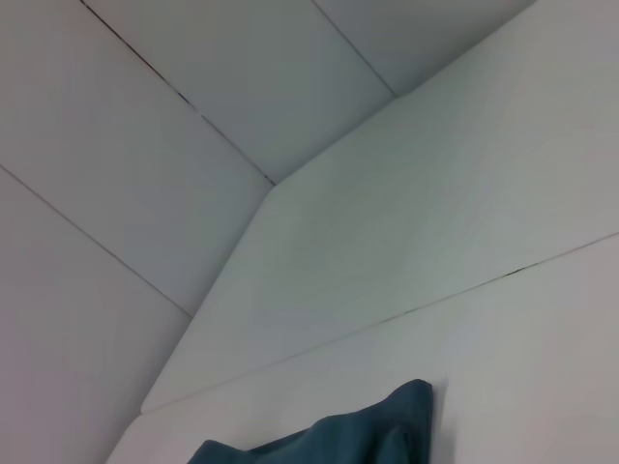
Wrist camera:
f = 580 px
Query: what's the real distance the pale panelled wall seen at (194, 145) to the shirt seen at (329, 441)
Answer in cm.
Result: 87.5 cm
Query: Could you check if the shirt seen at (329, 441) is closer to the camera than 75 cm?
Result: yep
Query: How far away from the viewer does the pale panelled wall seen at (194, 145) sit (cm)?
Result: 121.5 cm
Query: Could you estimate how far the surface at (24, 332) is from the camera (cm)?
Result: 90.2 cm
